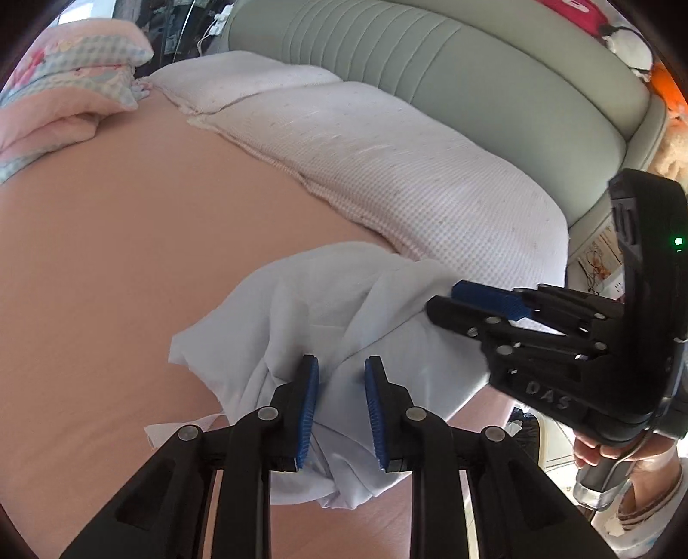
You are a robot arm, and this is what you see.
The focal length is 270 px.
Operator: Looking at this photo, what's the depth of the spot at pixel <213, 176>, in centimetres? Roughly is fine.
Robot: 34
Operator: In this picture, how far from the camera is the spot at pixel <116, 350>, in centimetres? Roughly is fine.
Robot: 16
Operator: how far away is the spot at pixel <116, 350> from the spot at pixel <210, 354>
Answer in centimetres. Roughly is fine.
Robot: 10
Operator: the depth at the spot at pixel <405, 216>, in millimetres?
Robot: 292
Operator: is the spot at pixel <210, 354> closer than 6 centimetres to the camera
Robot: No
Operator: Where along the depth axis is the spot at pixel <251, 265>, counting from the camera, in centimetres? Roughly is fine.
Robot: 26
